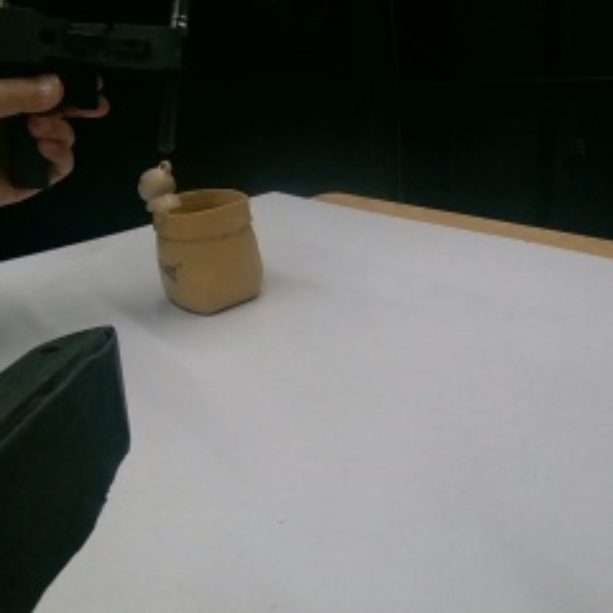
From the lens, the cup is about 15.3 inches away.
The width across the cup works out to 2.8 inches.
